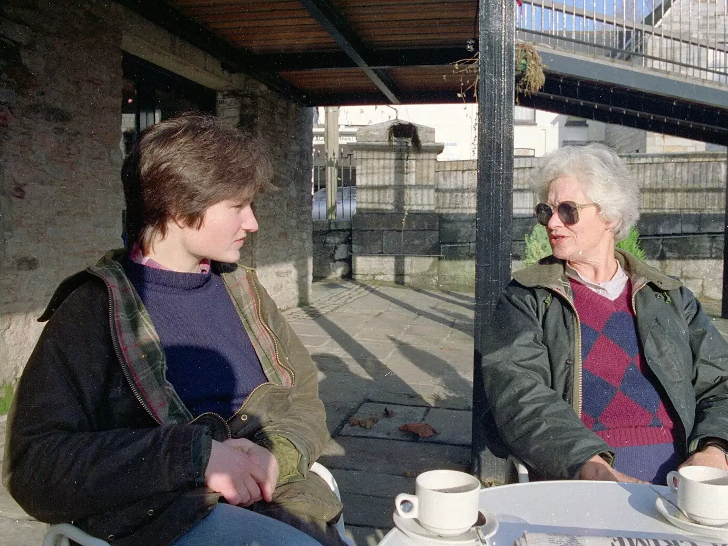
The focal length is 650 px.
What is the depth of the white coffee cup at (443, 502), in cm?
119.1
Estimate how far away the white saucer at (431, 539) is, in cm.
121.5
